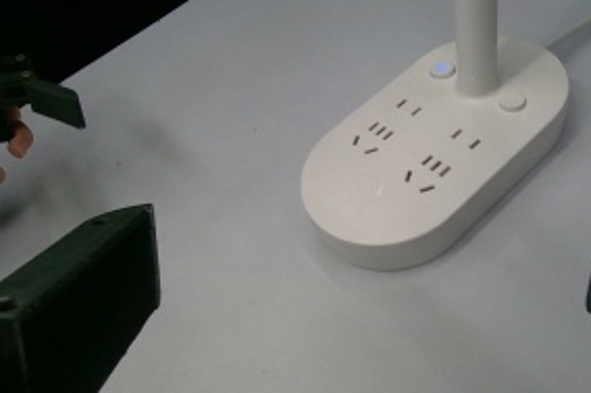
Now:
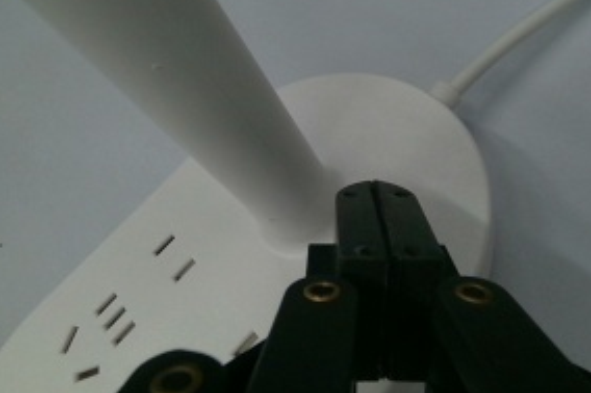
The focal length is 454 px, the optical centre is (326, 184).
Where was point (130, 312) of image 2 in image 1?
[389, 128]
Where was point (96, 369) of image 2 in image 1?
[376, 148]
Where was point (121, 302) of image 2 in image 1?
[383, 124]
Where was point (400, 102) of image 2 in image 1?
[523, 47]
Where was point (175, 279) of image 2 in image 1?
[412, 115]
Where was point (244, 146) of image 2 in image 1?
[488, 33]
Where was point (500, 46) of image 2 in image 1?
[567, 33]
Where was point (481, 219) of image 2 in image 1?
[567, 88]
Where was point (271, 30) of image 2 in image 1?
[423, 24]
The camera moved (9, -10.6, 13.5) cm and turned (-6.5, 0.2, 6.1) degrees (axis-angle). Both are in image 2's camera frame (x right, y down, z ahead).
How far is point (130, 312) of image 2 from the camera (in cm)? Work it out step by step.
In image 1: (389, 128)
Lens distortion: small
Corrected for the turn = (389, 128) rotated by (6.5, -0.2, -6.1) degrees = (380, 68)
Parallax in x = 380 − 130 = 250 px
Pixels from centre = 380 − 326 = 54 px
Depth = (focal length × move right − pixels from centre × move ahead) ÷ parallax = (454 × 9 − 54 × 13.5) ÷ 250 = (4086 − 729) ÷ 250 = 3357 ÷ 250 = 13.4 cm
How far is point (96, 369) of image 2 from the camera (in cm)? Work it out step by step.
In image 1: (376, 148)
Lens distortion: small
Corrected for the turn = (376, 148) rotated by (6.5, -0.2, -6.1) degrees = (368, 90)
Parallax in y = 90 − 369 = -279 px
Pixels from centre = 90 − 184 = -94 px
Depth = (focal length × move down − pixels from centre × move ahead) ÷ parallax = (454 × (-10.6) − (-94) × 13.5) ÷ (-279) = (-4812.4 − (-1269)) ÷ (-279) = -3543.4 ÷ (-279) = 12.7 cm
